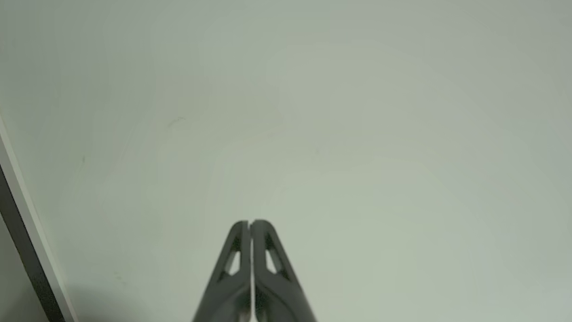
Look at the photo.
The point at (x=15, y=88) is how far from the camera? Give it in inches. Digits only.
Answer: 20
Does the point at (x=41, y=191) appear closer to the camera than the point at (x=188, y=39) in this picture? (Y/N)
Answer: N
depth from camera for the point at (x=148, y=253)
Give it in inches. Digits only.
Answer: 25
Tell me how far into the scene the point at (x=134, y=212) sits, measured from the camera. Give it in inches. Digits only.
Answer: 24
Say which is more distant from the camera: the point at (x=393, y=266) or the point at (x=131, y=100).
Answer: point at (x=393, y=266)
Now find how far the point at (x=188, y=39) is from the point at (x=393, y=266). Give it in inches. Digits only.
Answer: 23
distance from the point at (x=131, y=100) to the point at (x=134, y=212)? Give it in inches. Digits only.
Answer: 9
